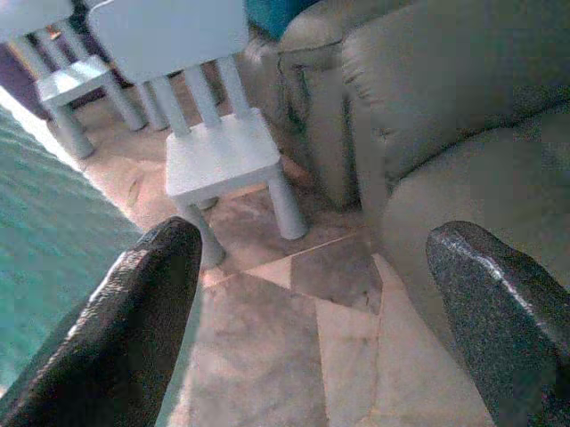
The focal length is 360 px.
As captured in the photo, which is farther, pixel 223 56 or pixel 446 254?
pixel 223 56

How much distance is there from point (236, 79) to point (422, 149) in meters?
0.642

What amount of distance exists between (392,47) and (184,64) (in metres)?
0.587

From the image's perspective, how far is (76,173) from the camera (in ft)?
0.644

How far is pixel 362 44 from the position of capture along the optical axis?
59.0 centimetres

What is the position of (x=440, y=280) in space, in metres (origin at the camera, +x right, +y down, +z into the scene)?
(0.042, 0.021, 0.097)

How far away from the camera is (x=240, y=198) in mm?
1266

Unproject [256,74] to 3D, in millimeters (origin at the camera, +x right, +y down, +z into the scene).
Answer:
(-82, -358, 986)

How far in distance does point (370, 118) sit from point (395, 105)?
0.052 metres

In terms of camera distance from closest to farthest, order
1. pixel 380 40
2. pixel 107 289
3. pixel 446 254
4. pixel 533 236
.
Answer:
1. pixel 107 289
2. pixel 446 254
3. pixel 533 236
4. pixel 380 40

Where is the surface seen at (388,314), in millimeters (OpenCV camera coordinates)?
(252, 271, 884)

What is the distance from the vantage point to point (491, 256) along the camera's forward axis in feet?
0.249

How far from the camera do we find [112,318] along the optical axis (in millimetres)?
61

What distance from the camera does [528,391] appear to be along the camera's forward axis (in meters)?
0.064

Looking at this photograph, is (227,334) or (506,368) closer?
(506,368)

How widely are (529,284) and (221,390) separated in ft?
2.958

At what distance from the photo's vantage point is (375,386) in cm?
78.4

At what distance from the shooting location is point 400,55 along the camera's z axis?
547 millimetres

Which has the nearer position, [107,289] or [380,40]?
[107,289]

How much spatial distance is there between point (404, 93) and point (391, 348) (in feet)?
1.931

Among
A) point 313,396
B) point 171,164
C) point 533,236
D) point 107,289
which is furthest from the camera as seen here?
point 171,164

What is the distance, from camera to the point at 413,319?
862 mm

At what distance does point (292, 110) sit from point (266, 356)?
24.47 inches
